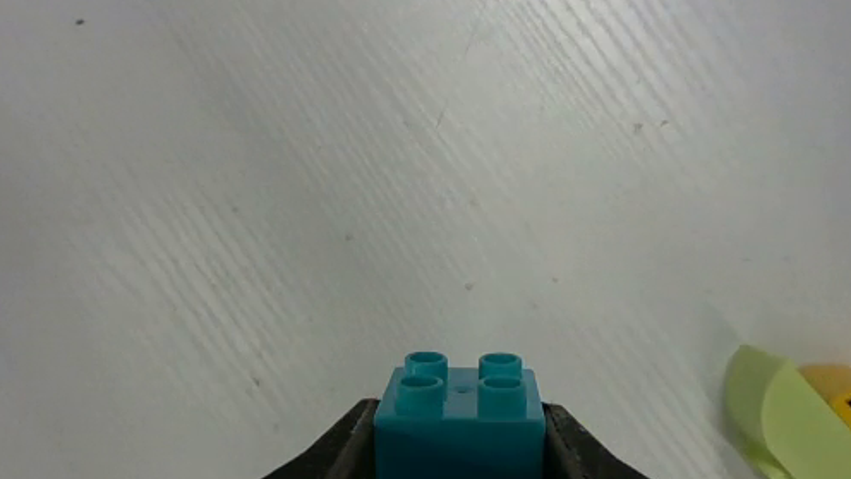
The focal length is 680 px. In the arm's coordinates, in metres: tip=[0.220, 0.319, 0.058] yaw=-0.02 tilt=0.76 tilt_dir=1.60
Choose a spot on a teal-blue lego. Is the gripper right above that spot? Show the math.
Teal-blue lego: pixel (458, 431)
Where the gripper would land: (459, 416)
Gap right in the picture ≈ 0.002 m
Gap up in the picture ≈ 0.003 m
Picture right, in the arm's axes = (cos(yaw), sin(yaw)) = (cos(-0.02), sin(-0.02)) = (1.000, -0.020)
Picture up, in the arm's axes = (-sin(yaw), cos(yaw)) = (0.020, 1.000)
Move = gap right × picture right + gap up × picture up = 0.002 × (1.000, -0.020) + 0.003 × (0.020, 1.000) = (0.002, 0.003) m
Goal = tip + move = (0.220, 0.319) + (0.002, 0.003) = (0.222, 0.322) m
Length of the move = √(0.002² + 0.003²) = 0.004 m
Lined up (within 0.02 m)? 0.004 < 0.02, so yes
